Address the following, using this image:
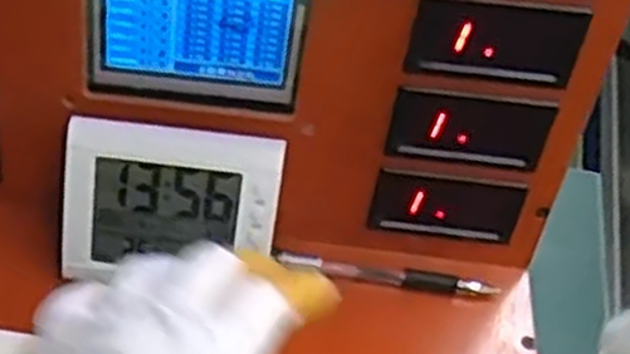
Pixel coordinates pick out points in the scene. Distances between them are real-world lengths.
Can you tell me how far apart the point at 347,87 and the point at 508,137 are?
87 millimetres

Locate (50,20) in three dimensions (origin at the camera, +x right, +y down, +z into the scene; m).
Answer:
(-0.136, -0.081, 0.484)

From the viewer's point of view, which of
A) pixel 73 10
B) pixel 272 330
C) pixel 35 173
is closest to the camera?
pixel 272 330

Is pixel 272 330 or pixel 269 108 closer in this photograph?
pixel 272 330

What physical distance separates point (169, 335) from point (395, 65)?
22.6 cm

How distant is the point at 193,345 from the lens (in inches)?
12.21

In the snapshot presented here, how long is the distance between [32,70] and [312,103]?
0.150 m

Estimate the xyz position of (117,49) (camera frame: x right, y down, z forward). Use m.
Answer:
(-0.103, -0.067, 0.497)

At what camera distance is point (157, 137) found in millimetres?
485

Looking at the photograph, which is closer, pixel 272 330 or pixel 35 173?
pixel 272 330

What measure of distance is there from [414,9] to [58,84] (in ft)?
0.613

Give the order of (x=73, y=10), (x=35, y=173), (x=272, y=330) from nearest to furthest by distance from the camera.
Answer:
(x=272, y=330), (x=73, y=10), (x=35, y=173)

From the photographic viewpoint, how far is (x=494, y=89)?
0.500m

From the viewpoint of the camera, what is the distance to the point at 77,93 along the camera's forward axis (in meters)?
0.506

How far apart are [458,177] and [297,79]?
0.103m

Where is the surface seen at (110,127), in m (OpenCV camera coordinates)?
(-0.105, -0.026, 0.483)

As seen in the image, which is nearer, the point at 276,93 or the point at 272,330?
the point at 272,330

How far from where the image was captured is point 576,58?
0.489m

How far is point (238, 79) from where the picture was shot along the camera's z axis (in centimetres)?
50.8

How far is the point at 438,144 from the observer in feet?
1.709

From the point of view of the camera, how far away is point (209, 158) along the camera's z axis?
489 mm

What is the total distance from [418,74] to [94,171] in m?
0.171

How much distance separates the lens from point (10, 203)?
539mm
